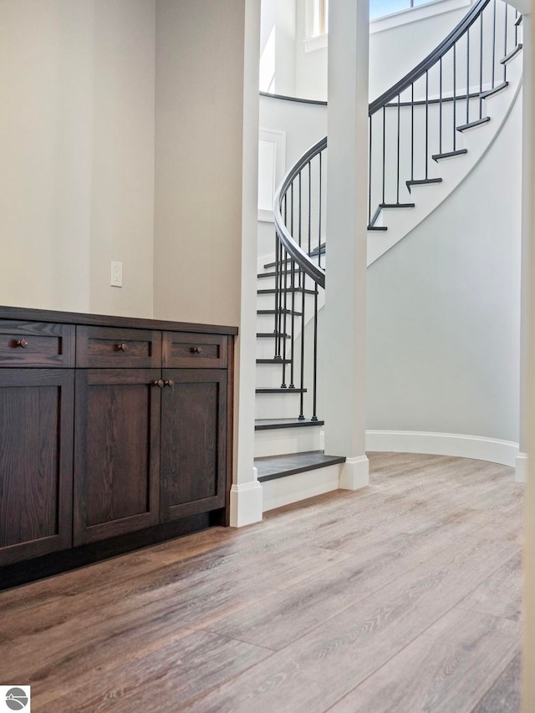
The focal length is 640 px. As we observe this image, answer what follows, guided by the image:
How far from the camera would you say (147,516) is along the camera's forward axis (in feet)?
7.70

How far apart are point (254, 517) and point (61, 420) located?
1100 mm

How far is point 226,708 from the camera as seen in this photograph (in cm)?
129

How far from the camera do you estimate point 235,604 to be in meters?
1.85

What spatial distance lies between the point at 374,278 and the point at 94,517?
351 cm

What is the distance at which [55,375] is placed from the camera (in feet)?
6.62

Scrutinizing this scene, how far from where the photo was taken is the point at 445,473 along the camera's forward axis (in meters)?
4.07

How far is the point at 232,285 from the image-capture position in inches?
109

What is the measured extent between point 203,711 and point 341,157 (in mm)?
3022

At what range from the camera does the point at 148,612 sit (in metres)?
1.78

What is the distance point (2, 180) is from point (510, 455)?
11.7 ft

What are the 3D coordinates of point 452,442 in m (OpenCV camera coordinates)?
(1.40, 0.65, 4.83)

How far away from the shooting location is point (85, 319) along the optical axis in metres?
2.10

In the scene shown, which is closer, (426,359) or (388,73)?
(426,359)

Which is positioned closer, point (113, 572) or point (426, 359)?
point (113, 572)

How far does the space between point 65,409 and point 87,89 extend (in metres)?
1.46

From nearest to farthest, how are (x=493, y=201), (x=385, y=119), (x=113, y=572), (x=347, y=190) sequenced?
1. (x=113, y=572)
2. (x=347, y=190)
3. (x=493, y=201)
4. (x=385, y=119)

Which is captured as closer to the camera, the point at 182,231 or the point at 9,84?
the point at 9,84

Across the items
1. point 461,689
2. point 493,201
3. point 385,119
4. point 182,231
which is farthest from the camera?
point 385,119

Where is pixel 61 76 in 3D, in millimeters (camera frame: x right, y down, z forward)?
(-832, -1130, 2578)

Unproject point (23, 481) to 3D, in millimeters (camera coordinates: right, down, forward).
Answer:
(-731, 376, 1916)

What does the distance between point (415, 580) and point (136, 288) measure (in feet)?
5.77

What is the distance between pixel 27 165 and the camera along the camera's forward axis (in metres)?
2.44
